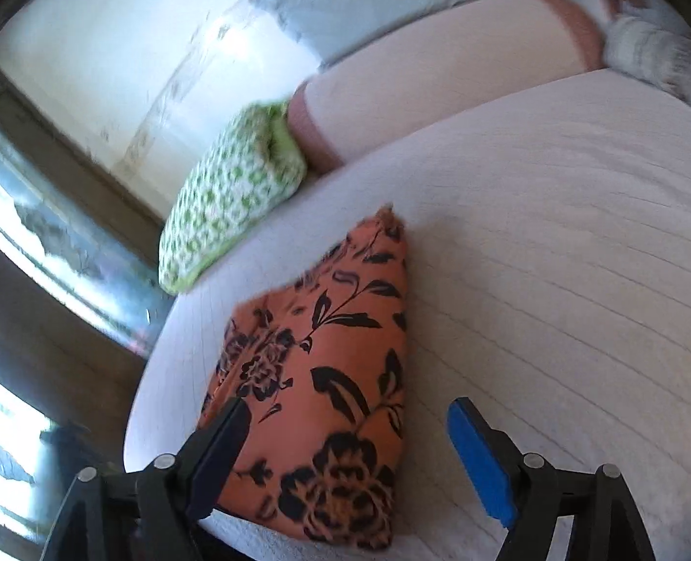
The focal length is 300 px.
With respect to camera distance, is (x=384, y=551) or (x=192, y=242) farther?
(x=192, y=242)

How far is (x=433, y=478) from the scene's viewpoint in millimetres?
162

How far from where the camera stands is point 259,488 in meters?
0.144

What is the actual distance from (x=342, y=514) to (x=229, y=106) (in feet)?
3.644

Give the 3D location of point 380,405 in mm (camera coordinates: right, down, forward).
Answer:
(23, 80, 179)

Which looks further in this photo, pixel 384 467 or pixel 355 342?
pixel 355 342

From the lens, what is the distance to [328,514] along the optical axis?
125mm

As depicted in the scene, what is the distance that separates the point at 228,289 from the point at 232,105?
694mm

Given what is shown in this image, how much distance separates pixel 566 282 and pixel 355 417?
19.1cm

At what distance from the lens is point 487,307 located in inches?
8.91

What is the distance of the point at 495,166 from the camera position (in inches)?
13.21

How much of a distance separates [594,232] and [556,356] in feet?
0.419

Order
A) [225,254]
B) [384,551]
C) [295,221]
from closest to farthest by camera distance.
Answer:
[384,551] → [295,221] → [225,254]

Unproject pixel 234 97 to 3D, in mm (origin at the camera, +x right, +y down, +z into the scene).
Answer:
(-367, -630, 826)

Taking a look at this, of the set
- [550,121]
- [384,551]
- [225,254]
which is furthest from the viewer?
[225,254]

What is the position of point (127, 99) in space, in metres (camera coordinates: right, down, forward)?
(-0.835, -0.742, 0.775)

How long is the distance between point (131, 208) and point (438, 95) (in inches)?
50.62

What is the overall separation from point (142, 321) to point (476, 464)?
1.261 m

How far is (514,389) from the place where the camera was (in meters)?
0.171

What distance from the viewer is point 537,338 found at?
0.183 meters

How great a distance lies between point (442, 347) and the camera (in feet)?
0.750

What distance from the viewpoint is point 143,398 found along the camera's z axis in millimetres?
553

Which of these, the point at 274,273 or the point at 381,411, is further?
the point at 274,273
